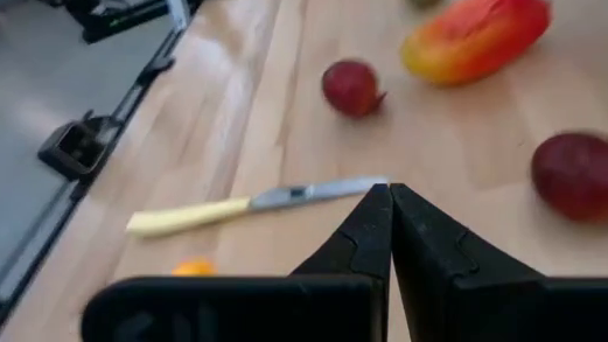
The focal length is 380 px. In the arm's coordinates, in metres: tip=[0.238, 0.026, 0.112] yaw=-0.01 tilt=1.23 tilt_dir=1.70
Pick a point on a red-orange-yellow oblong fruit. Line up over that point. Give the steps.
Red-orange-yellow oblong fruit: pixel (477, 33)
Spot straight below the gripper: (460, 341)
Offset right in the picture ≈ 0.064 m
Offset up in the picture ≈ 0.192 m
Picture right, in the arm's axes = (cos(yaw), sin(yaw)) = (cos(-0.01), sin(-0.01)) = (1.000, -0.010)
Picture up, in the arm's axes = (-sin(yaw), cos(yaw)) = (0.010, 1.000)
Move = offset right · picture right + offset up · picture up = 0.064 · (1.000, -0.010) + 0.192 · (0.010, 1.000) = (0.066, 0.191) m
Target = tip + move = (0.238, 0.026) + (0.066, 0.191) = (0.304, 0.217) m
Distance to move = √(0.066² + 0.191²) = 0.202 m
Lined up already (within 0.02 m)? 0.202 ≥ 0.02, so no
